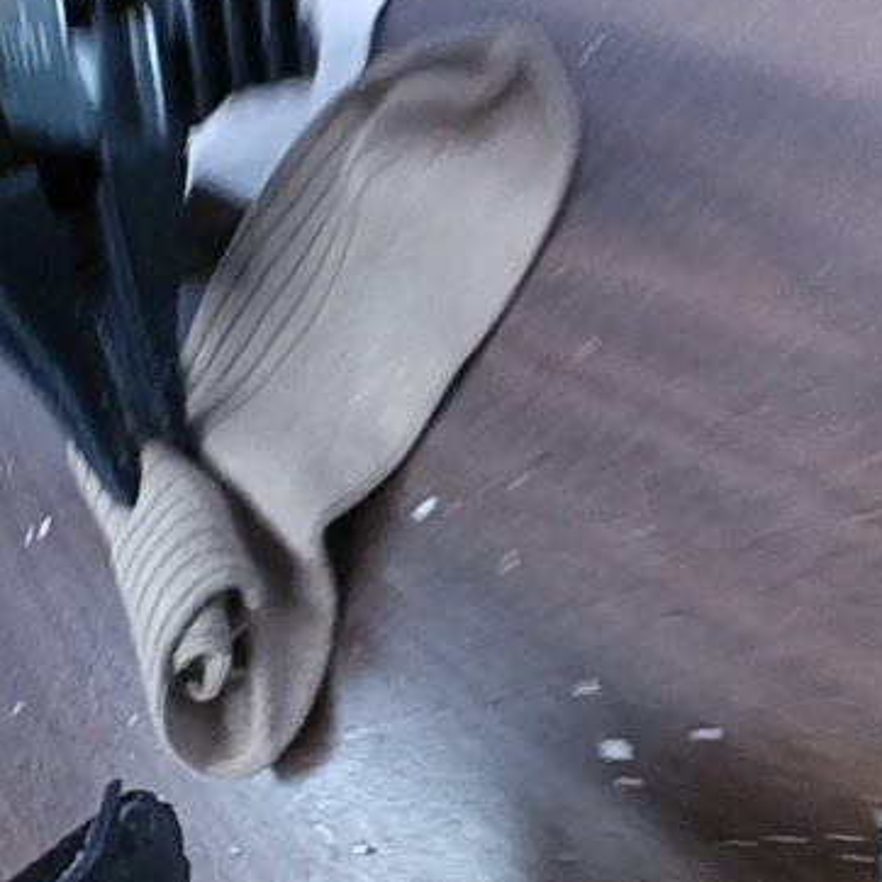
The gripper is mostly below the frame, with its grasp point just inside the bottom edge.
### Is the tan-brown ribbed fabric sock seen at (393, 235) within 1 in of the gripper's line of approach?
no

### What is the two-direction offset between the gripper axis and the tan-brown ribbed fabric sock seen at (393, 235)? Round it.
Move 1 in to the left and 2 in up.

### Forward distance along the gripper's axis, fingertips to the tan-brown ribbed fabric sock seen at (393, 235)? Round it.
5 in along the approach axis.

